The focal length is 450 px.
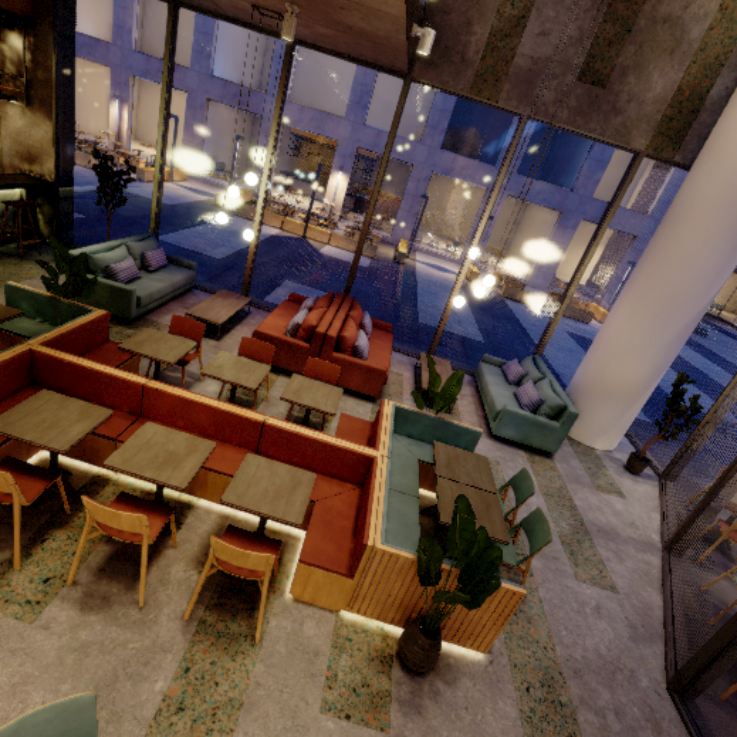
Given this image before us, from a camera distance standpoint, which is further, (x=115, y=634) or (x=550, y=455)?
(x=550, y=455)

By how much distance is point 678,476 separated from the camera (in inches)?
300

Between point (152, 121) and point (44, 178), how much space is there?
2741 centimetres

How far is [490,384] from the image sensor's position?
26.4 feet

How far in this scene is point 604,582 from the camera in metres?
5.02

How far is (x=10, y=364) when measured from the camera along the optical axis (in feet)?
13.2

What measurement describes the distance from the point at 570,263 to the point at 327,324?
3002cm

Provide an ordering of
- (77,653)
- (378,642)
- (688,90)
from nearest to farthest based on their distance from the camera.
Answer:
(77,653) → (378,642) → (688,90)

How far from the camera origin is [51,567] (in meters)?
3.27

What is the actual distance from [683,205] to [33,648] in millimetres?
8917

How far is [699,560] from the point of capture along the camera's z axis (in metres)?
5.89

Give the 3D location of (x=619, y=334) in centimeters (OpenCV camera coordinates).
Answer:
(404, -54, 754)

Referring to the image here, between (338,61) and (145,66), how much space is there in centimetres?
1183

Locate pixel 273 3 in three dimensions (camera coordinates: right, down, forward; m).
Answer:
(-1.20, -4.55, 5.78)

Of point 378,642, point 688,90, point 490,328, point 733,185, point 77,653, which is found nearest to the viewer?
point 77,653

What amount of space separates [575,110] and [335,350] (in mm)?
5425

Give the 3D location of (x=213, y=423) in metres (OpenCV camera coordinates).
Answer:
(-1.53, 0.55, 4.39)

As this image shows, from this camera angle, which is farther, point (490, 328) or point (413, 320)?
point (490, 328)

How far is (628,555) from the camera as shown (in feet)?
18.3

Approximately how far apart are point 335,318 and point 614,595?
17.1 ft

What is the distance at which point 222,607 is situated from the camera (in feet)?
11.2

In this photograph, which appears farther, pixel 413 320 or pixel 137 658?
pixel 413 320

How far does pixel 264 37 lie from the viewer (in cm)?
2818
